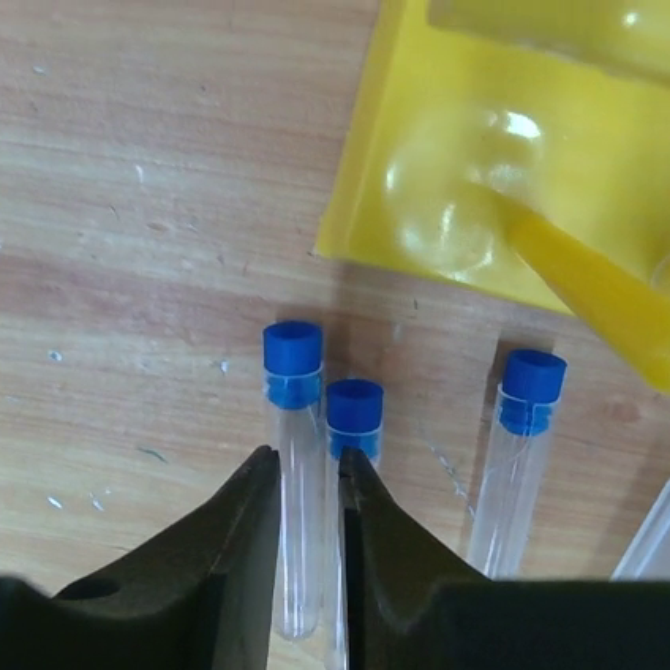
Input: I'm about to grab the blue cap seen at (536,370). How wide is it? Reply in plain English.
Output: About 12 mm, judging by the image.
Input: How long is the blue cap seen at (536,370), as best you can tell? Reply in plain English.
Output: It's 18 mm long.
